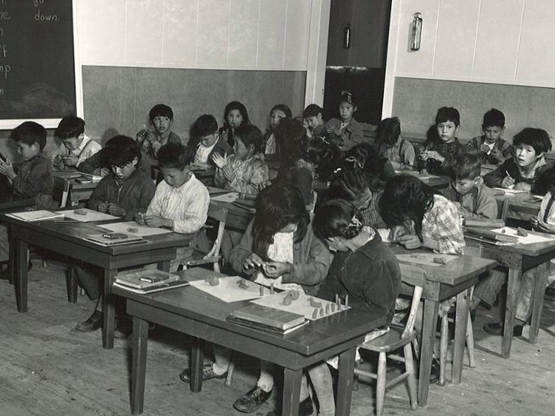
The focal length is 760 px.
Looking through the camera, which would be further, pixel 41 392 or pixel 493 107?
pixel 493 107

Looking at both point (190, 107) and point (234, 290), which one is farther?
point (190, 107)

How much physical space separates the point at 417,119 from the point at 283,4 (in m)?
2.18

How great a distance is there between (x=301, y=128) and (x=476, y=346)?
3.08 metres

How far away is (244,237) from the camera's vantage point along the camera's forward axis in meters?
3.87

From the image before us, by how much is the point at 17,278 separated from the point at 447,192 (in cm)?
342

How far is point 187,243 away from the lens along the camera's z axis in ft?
14.3

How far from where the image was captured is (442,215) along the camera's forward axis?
420cm

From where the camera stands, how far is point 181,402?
12.2 feet

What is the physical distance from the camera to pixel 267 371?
12.1 feet

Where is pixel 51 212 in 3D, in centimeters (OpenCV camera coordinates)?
(-140, 3, 471)

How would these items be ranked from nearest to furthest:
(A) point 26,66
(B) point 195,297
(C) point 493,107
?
1. (B) point 195,297
2. (A) point 26,66
3. (C) point 493,107

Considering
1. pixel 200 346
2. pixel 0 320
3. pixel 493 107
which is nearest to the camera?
pixel 200 346

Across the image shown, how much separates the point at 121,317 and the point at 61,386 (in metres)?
0.93

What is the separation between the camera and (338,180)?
439cm

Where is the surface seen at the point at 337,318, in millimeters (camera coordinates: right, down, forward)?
(233, 430, 2961)

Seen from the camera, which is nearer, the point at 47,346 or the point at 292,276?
the point at 292,276

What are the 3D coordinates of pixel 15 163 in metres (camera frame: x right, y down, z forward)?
(-2.33, -0.40, 6.75)

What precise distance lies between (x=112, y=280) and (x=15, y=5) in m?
3.78

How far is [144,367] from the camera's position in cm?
339

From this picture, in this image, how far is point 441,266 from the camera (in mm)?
3830

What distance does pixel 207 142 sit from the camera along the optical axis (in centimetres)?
702

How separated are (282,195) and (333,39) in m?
6.61
